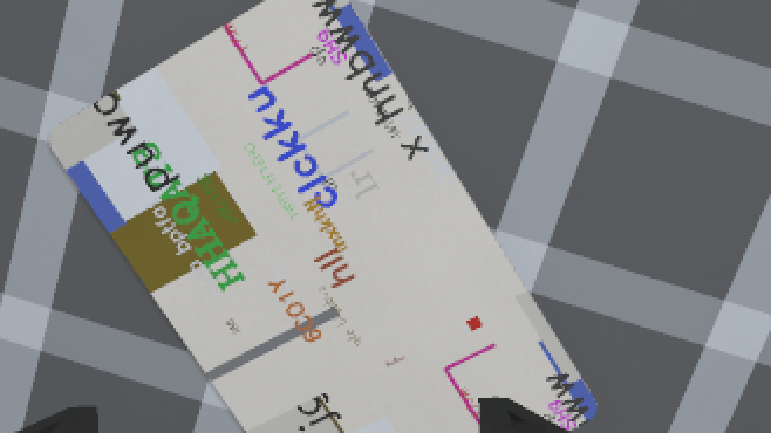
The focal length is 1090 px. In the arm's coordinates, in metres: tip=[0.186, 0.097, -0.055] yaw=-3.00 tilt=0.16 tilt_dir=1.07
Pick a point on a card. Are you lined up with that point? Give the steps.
Card: pixel (317, 249)
Where the gripper would land: (328, 273)
Error right in the picture: about -0.001 m
Error up in the picture: about 0.004 m
Picture right, in the arm's axes = (cos(yaw), sin(yaw)) = (cos(-3.00), sin(-3.00)) = (-0.990, -0.141)
Picture up, in the arm's axes = (-sin(yaw), cos(yaw)) = (0.141, -0.990)
Move = error right * picture right + error up * picture up = -0.001 * (-0.990, -0.141) + 0.004 * (0.141, -0.990) = (0.002, -0.004) m
Goal = tip + move = (0.186, 0.097) + (0.002, -0.004) = (0.188, 0.093) m
Distance to move = sqrt(0.002^2 + (-0.004)^2) = 0.004 m
Lined up (within 0.02 m)? 0.004 < 0.02, so yes
